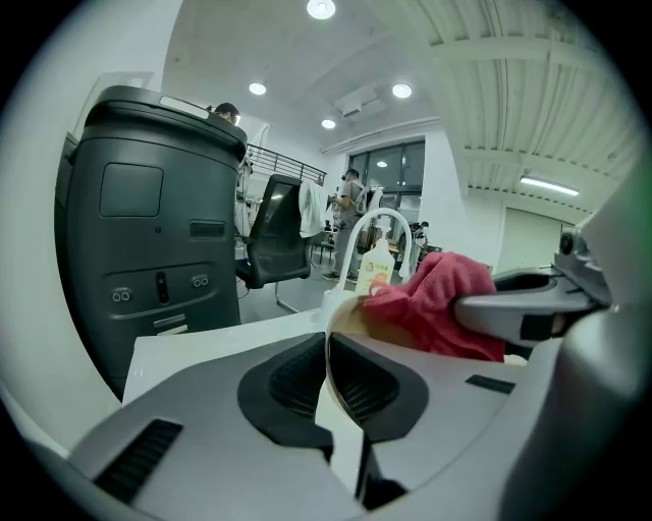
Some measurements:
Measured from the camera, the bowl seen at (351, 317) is 0.4ft away.
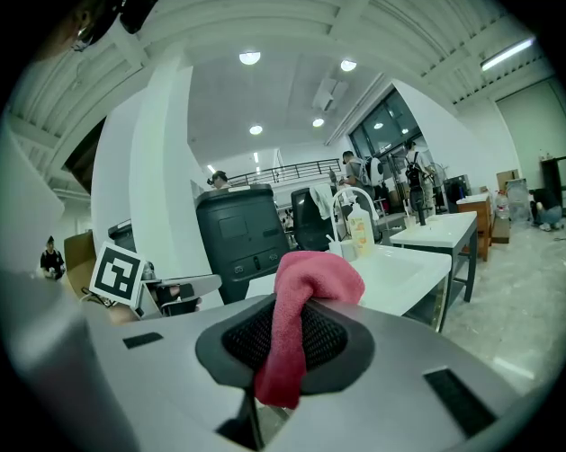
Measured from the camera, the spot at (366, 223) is 1.9ft away.
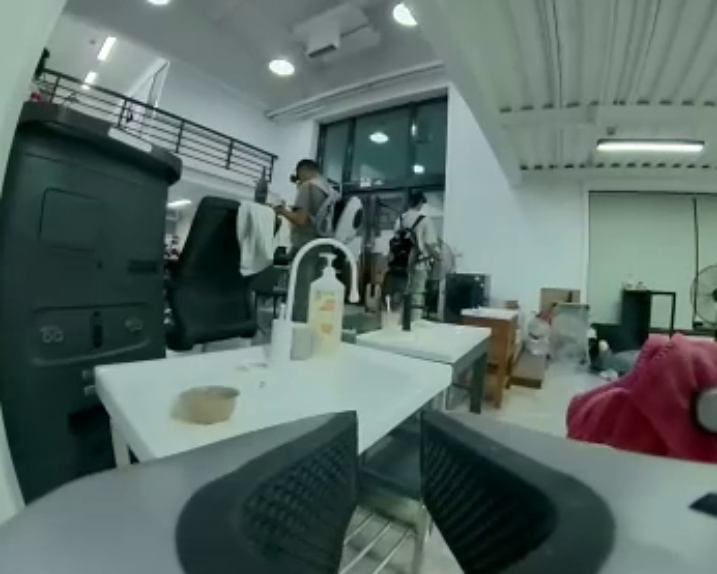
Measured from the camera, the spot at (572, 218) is 13.8ft away.
